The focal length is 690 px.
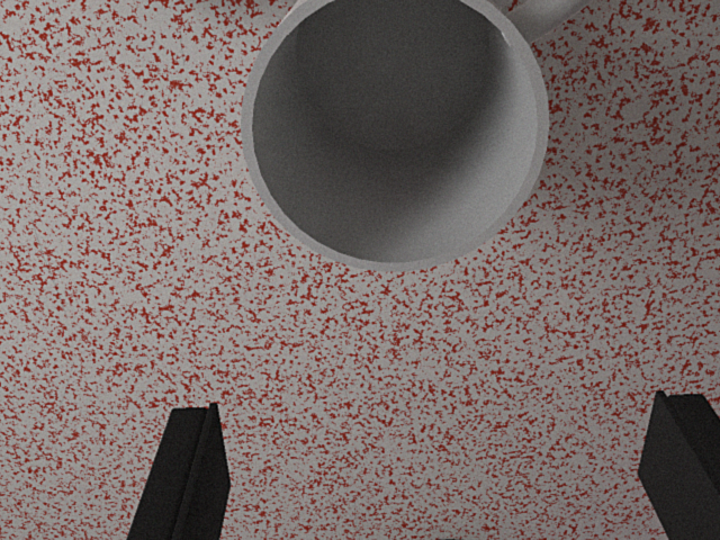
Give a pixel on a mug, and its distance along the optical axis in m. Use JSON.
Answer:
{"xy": [398, 125], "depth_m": 0.276}

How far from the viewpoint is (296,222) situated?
0.19 metres

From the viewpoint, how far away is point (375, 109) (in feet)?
0.90

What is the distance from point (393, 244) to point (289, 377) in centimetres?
15.7

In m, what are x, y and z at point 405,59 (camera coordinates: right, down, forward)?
(0.017, -0.080, 0.263)

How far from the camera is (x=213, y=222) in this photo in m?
0.30

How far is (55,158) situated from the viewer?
292mm

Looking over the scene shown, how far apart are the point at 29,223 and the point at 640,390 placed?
29.9cm

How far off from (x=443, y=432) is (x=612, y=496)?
10.3 centimetres

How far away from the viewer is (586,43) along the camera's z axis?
262 millimetres

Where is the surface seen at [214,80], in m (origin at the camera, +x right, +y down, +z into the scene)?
(-0.058, -0.075, 0.274)

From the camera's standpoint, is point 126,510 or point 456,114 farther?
point 126,510

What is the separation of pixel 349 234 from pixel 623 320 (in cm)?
17.2

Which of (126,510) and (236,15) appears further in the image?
(126,510)

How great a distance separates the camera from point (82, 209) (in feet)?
1.00

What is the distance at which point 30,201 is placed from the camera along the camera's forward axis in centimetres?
30.3

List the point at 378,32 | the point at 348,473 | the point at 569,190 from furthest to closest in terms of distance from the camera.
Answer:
1. the point at 348,473
2. the point at 569,190
3. the point at 378,32

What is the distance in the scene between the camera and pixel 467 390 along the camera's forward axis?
345 millimetres
